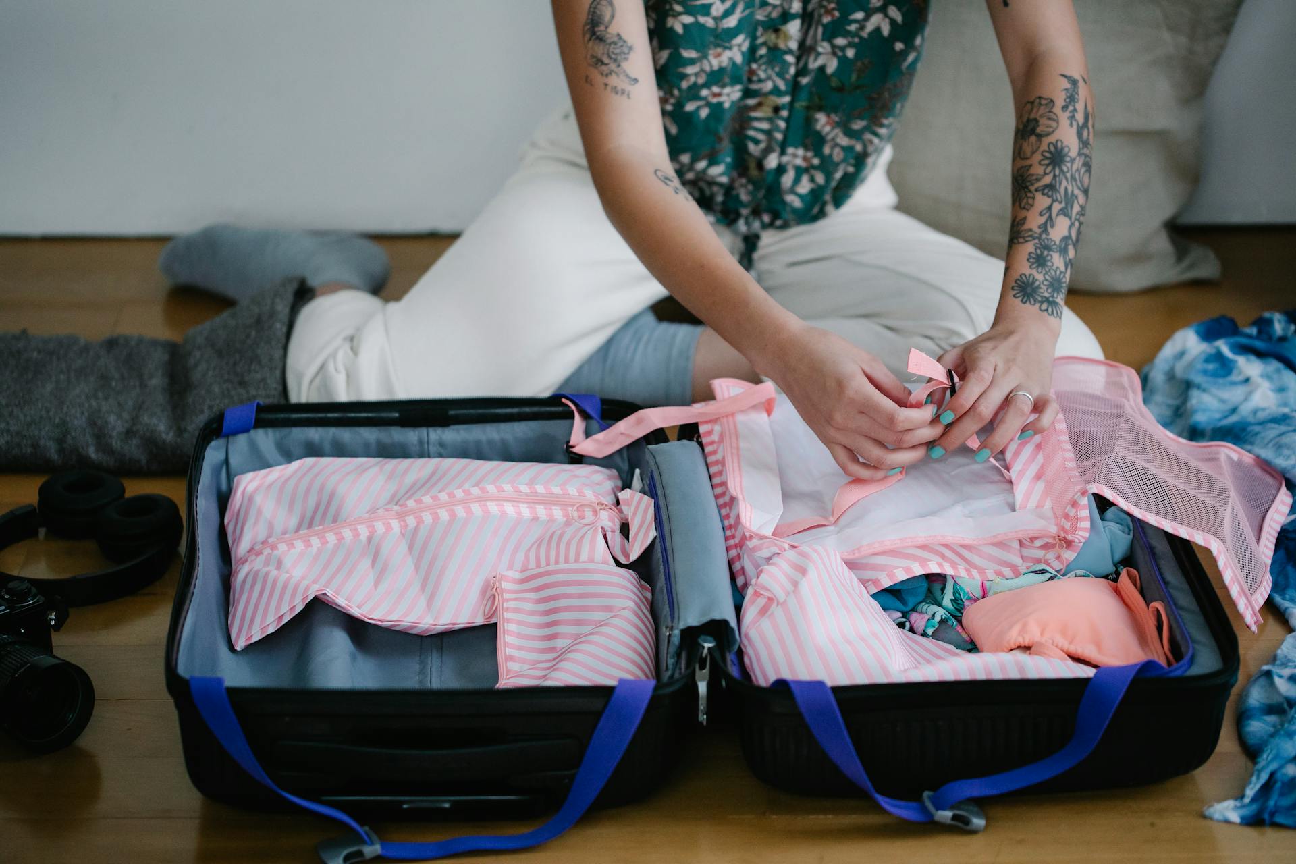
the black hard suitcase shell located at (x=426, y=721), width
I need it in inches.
Around 15.0 inches across.
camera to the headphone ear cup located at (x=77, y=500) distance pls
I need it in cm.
Around 146.7 centimeters.
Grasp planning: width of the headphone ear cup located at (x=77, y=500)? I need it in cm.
I'd put it at 7.3 centimeters.
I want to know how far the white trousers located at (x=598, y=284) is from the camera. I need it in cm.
Depth: 155.3 centimeters.
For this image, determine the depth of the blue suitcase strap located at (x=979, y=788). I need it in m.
Approximately 1.194 meters.
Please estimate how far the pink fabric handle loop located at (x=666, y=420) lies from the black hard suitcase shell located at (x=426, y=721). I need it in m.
Roughly 0.338 meters.
